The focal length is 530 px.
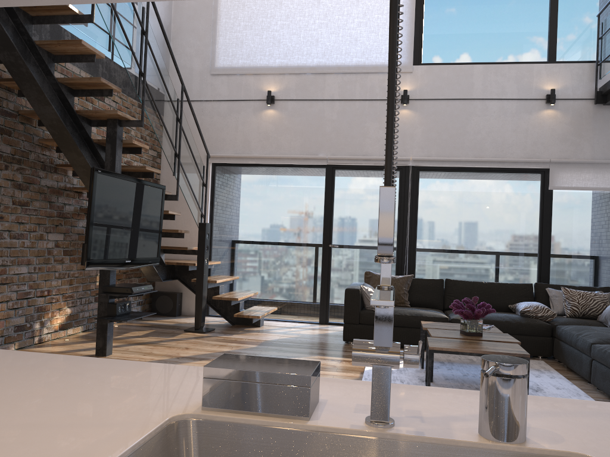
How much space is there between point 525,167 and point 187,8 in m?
4.84

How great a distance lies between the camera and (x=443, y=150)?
256 inches

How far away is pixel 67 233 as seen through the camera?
516 centimetres

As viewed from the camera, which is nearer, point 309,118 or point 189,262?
point 189,262

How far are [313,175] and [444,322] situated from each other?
2.61 metres

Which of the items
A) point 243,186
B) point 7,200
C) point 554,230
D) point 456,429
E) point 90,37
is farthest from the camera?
point 243,186

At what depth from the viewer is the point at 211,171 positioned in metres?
7.04

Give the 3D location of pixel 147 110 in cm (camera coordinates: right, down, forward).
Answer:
(-138, -110, 463)

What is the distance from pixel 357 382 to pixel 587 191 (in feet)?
20.0

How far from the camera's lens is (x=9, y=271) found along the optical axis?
4396 millimetres

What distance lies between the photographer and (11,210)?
4394mm

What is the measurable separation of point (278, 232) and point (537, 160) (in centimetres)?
327

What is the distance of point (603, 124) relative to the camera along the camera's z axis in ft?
20.3

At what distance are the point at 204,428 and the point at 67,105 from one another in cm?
399

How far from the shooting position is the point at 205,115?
702 cm

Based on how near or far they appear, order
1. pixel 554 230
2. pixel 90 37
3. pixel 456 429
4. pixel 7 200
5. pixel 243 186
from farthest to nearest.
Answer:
pixel 243 186 → pixel 554 230 → pixel 90 37 → pixel 7 200 → pixel 456 429

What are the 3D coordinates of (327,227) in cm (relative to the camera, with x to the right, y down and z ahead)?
(29, -12, 677)

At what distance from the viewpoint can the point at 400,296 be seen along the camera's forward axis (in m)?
5.84

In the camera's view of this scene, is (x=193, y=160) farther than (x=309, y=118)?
No

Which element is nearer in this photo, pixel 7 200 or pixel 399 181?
pixel 7 200

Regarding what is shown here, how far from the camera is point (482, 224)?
648cm

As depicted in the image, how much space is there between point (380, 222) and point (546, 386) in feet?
12.8

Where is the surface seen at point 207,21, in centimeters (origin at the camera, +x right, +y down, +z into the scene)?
(-130, -288, 705)
